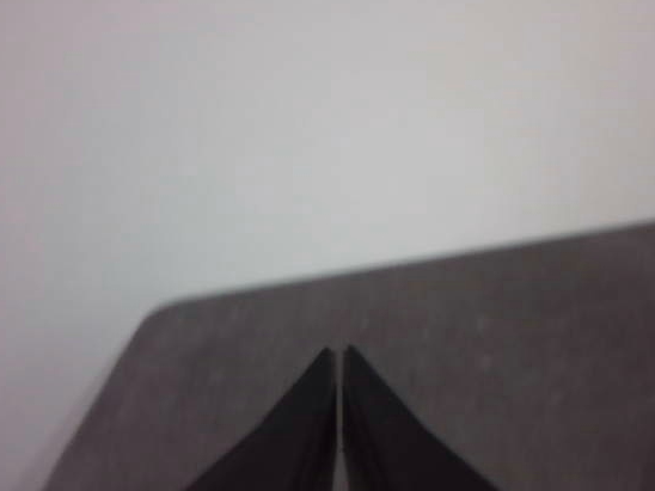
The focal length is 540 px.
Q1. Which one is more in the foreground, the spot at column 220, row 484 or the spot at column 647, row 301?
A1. spot at column 220, row 484

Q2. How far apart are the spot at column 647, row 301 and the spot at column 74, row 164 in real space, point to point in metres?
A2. 0.709

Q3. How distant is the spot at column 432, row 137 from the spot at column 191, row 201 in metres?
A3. 0.333

